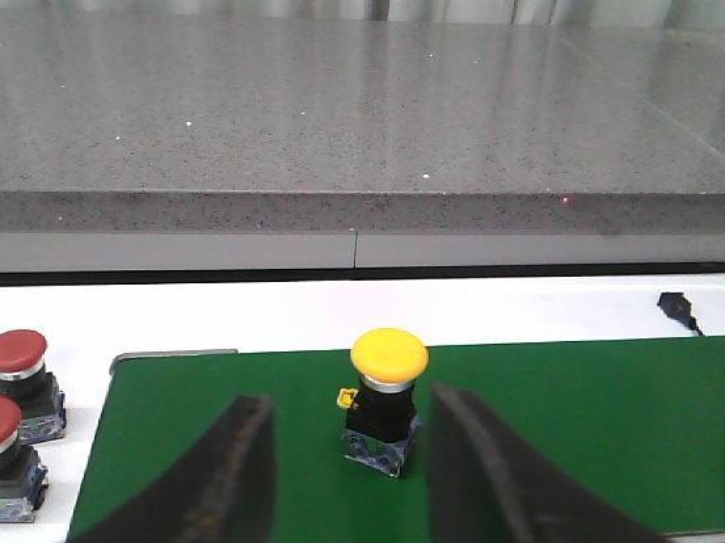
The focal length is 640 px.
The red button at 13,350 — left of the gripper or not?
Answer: yes
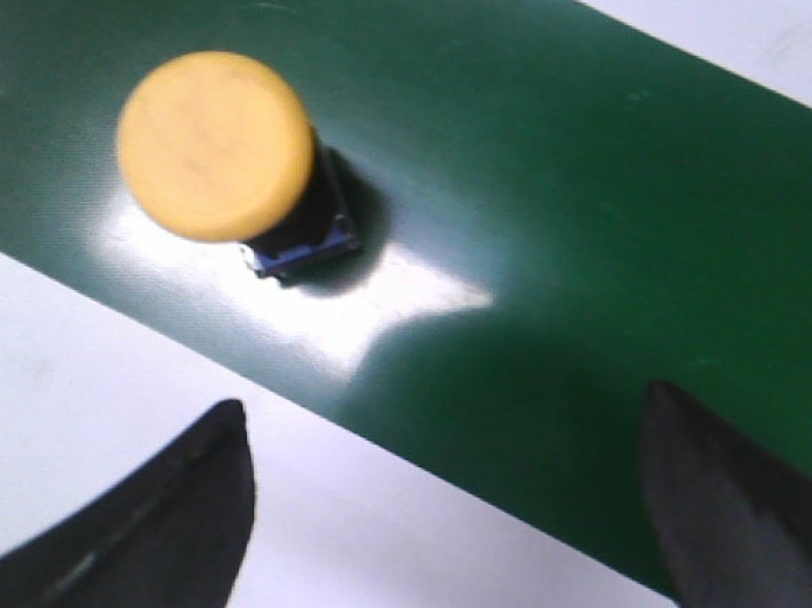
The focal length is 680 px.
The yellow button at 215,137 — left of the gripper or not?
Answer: yes
